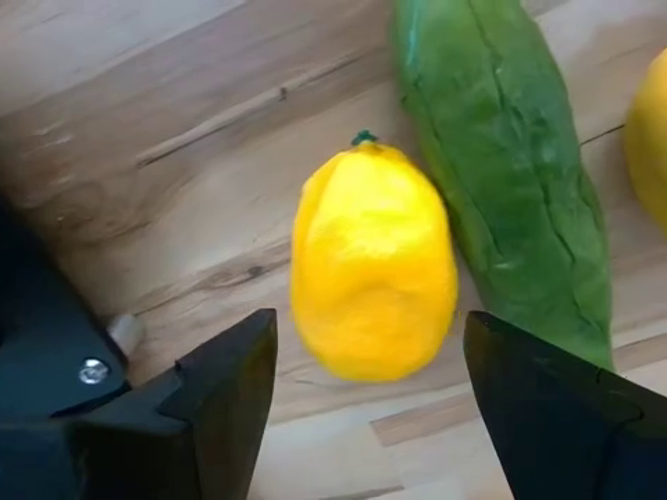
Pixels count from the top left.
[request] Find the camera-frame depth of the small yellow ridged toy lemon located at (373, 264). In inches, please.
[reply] 4.6 inches
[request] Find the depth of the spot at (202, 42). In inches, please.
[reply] 5.1 inches
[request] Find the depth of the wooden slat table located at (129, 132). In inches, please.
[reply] 5.7 inches
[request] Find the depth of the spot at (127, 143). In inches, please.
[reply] 5.7 inches
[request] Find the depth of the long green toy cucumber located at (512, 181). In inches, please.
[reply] 4.3 inches
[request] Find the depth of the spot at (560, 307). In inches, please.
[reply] 4.7 inches
